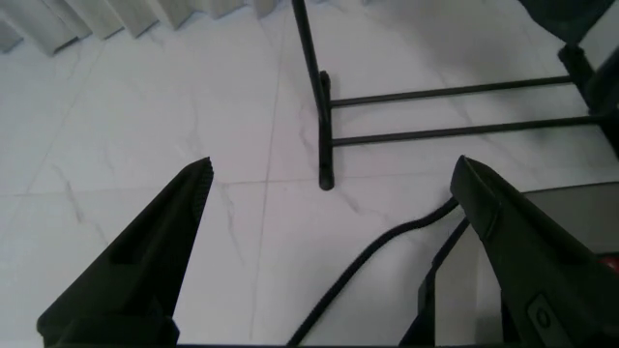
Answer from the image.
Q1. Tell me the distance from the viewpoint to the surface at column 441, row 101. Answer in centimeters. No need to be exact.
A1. Approximately 91 cm.

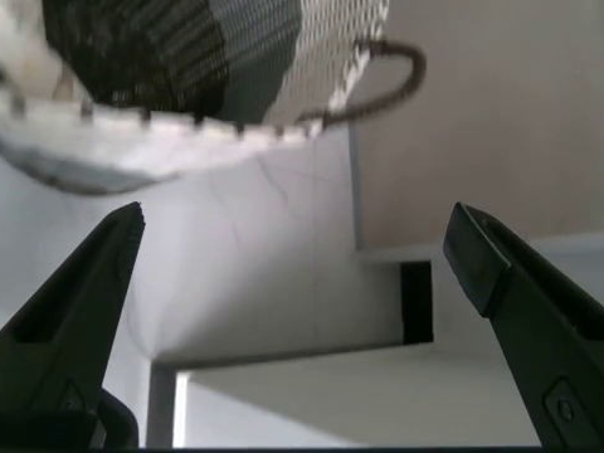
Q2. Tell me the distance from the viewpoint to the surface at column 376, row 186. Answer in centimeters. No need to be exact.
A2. Approximately 109 cm.

